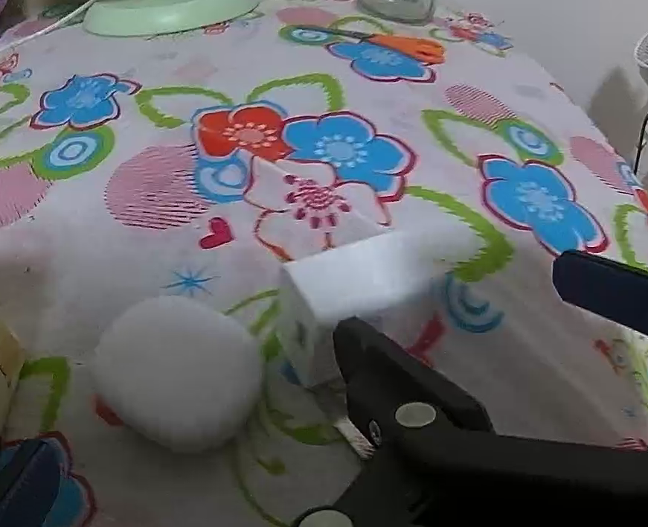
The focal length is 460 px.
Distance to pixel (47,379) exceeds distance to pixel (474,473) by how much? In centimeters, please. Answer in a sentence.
Pixel (47,379) sits deeper in the scene than pixel (474,473), by 7.8 cm.

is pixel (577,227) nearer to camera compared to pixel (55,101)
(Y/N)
Y

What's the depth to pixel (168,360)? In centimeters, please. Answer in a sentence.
The camera depth at pixel (168,360) is 13.0 cm.

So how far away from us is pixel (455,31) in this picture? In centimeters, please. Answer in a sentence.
The depth of pixel (455,31) is 40.6 cm.

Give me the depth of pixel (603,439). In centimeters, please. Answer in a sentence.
The image puts pixel (603,439) at a depth of 14.5 cm.

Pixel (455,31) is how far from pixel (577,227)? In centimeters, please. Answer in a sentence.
The segment joining pixel (577,227) and pixel (455,31) has a length of 27.7 cm.

